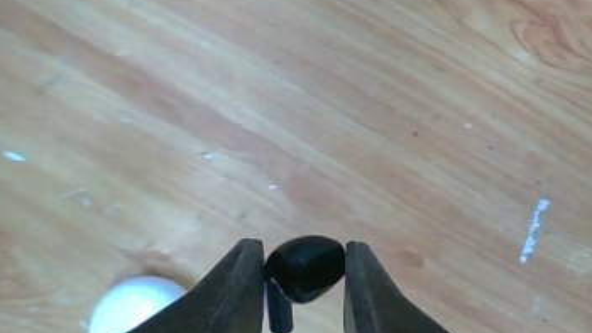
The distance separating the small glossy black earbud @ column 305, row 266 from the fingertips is 0.5 cm.
